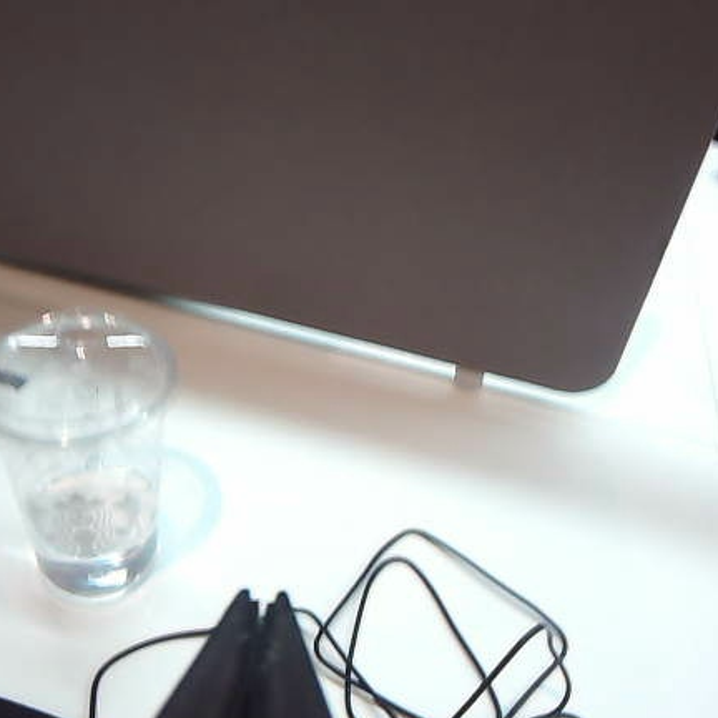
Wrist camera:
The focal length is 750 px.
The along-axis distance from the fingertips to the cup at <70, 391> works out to 22.6 centimeters.
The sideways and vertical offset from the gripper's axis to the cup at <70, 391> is 12.2 centimeters left and 13.1 centimeters down.
